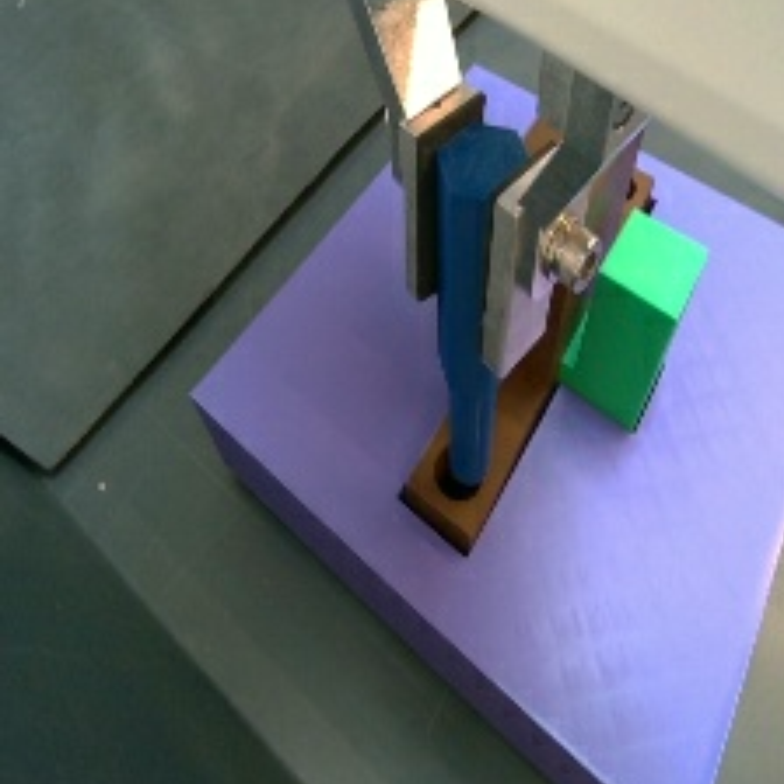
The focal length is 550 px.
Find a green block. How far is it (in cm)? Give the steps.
Position in the image: (645, 285)
Edges: (590, 302), (671, 335)
Apparent size = √((671 - 590)² + (335 - 302)²) = 87 px
Real size ≈ 3.0 cm
Distance from the camera = focal length · real size / apparent size = 550 · 3.0 / 87 = 19.0 cm
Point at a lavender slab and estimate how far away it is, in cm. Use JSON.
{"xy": [603, 617], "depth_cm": 19.8}
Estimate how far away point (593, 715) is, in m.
0.18
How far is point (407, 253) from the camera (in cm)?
14.5
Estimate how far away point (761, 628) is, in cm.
24.8
